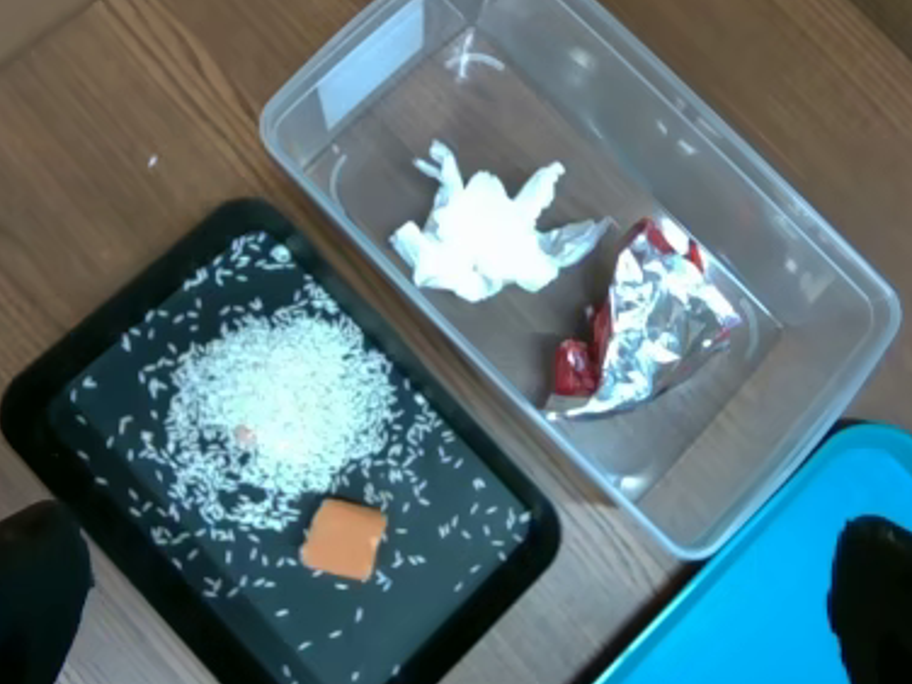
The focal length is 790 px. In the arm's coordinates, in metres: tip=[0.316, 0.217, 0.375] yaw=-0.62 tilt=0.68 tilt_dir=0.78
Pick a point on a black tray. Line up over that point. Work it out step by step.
Black tray: at (66, 423)
Going straight down, the gripper lands at: (369, 455)
Offset right in the image: about -0.174 m
Offset up in the image: about 0.016 m
Image right, in the arm's axes = (cos(yaw), sin(yaw)) = (cos(-0.62), sin(-0.62)) = (0.814, -0.581)
Image up, in the arm's axes = (-sin(yaw), cos(yaw)) = (0.581, 0.814)
Move = offset right * image right + offset up * image up = -0.174 * (0.814, -0.581) + 0.016 * (0.581, 0.814) = (-0.132, 0.114) m
Target = tip + move = (0.316, 0.217) + (-0.132, 0.114) = (0.184, 0.331) m
Length of the move = sqrt((-0.132)^2 + 0.114^2) = 0.174 m
Lined up before moving (within 0.02 m)? 0.174 >= 0.02, so no
